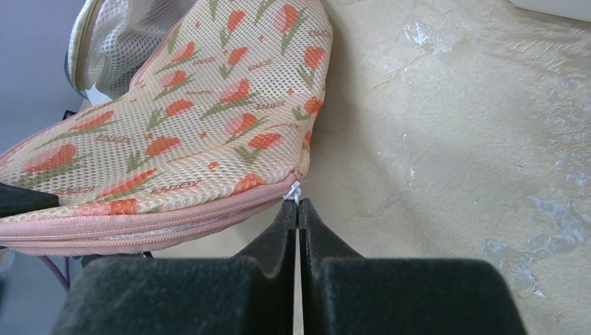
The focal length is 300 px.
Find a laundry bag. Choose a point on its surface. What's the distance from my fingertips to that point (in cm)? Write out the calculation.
Where the fingertips would meet: pixel (298, 203), depth ≈ 15.0 cm
Laundry bag: pixel (171, 160), depth ≈ 16.6 cm
Forward = object depth − fingertip depth = 16.6 − 15.0 = 1.6 cm
Right of the fingertips ≈ -7.0 cm
Down from the fingertips ≈ -2.2 cm
Total distance = √(forward² + right² + down²) = √(1.6² + (-7.0)² + (-2.2)²) = 7.5 cm
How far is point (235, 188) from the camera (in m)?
0.137
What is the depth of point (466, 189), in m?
0.193
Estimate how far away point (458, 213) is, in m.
0.194
